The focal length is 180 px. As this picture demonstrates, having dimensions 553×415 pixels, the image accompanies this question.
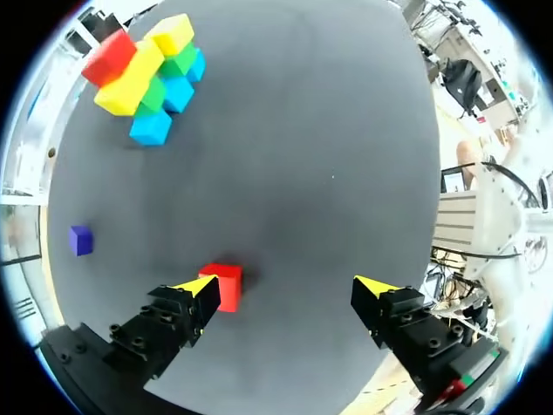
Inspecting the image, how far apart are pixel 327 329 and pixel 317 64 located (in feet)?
0.96

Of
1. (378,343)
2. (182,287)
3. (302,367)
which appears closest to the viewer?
(378,343)

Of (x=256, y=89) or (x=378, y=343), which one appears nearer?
(x=378, y=343)

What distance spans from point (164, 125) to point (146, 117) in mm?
22

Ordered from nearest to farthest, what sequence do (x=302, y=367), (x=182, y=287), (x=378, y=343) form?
(x=378, y=343)
(x=182, y=287)
(x=302, y=367)

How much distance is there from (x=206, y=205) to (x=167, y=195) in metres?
0.04

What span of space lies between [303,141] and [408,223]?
140mm

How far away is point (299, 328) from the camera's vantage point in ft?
0.50

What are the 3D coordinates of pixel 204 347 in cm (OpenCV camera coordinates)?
(-8.3, 15.5, 14.9)

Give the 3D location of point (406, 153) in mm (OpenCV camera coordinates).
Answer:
(145, -62, 162)

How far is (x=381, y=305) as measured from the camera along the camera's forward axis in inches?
2.45

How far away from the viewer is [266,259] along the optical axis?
0.506 ft

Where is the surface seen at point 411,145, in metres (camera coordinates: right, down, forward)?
(0.156, -0.074, 0.162)

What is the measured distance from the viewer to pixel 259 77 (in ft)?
0.53

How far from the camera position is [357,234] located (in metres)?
0.16

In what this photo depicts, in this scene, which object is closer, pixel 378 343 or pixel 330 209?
pixel 378 343

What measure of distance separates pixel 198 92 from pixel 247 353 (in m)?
0.29

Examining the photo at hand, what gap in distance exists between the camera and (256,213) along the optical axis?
6.11 inches

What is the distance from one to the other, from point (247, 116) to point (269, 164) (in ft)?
0.18

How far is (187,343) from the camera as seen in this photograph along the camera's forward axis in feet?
0.19

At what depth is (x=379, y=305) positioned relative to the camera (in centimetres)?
6.4

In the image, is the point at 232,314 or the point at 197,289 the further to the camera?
the point at 232,314

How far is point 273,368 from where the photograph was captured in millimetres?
150
